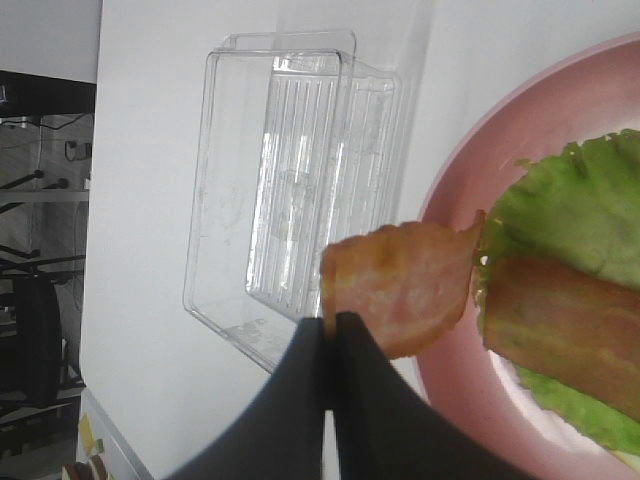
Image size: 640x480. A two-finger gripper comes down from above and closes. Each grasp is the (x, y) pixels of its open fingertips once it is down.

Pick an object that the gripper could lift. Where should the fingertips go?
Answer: [[277, 83], [278, 23]]

